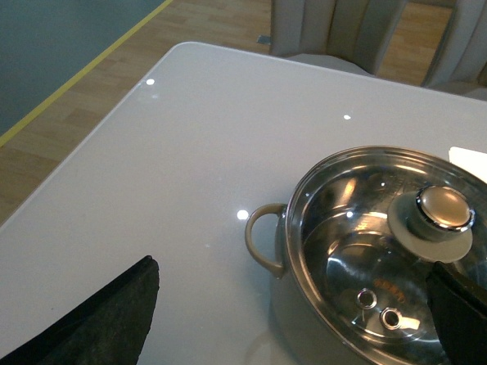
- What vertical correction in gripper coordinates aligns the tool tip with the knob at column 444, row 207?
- down 6.1 cm
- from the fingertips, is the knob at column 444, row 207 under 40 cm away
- yes
